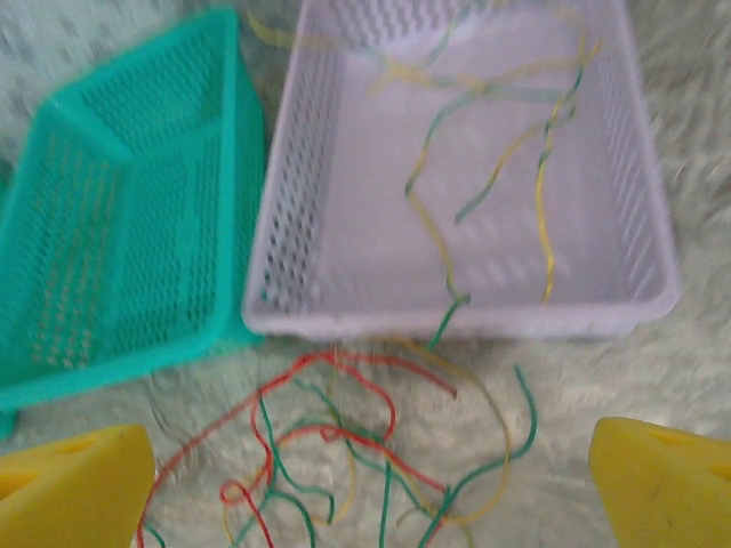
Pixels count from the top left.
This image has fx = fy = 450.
Between the point at x=490, y=106 and the lavender basket at x=343, y=263, what's the distance?
Somewhere around 18.9 cm.
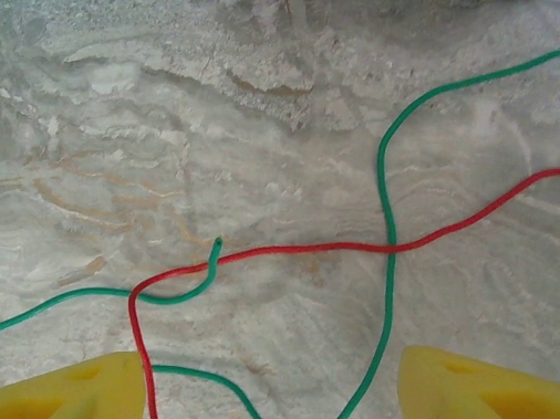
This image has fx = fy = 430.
Between the point at x=404, y=311 and the point at x=342, y=326, what's the distance?
Somewhere around 2.7 cm.
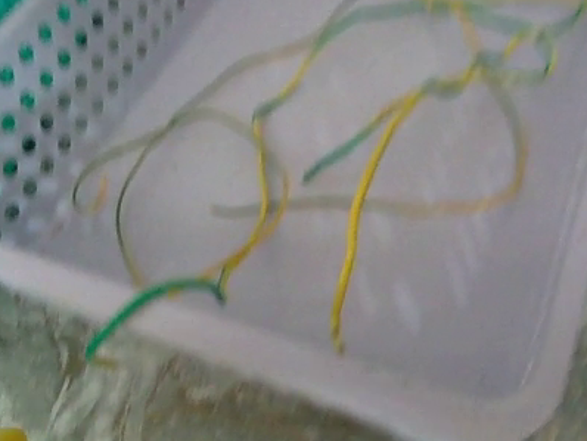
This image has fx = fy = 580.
Between the point at x=449, y=161 and the point at x=25, y=337, what's the distance?
Somewhere around 20.7 cm.
